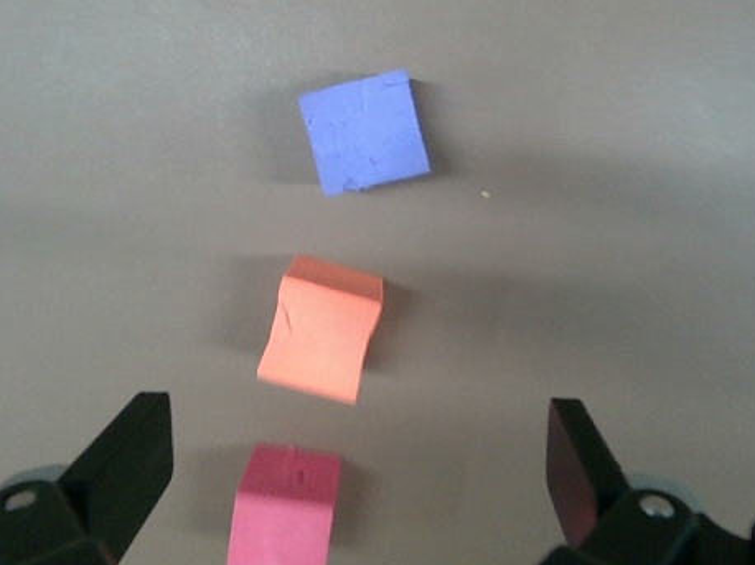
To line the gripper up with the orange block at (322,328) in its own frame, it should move 4 cm to the left and 3 cm down.
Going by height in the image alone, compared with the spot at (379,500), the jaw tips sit higher.
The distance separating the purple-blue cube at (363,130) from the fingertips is 21 cm.
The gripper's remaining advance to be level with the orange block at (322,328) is 20 cm.
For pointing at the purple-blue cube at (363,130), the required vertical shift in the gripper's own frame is up.
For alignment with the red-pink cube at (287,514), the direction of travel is left.
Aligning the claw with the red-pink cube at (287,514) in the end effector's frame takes 6 cm to the left and 15 cm down.
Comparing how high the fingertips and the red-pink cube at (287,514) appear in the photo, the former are higher.
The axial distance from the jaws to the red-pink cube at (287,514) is 20 cm.
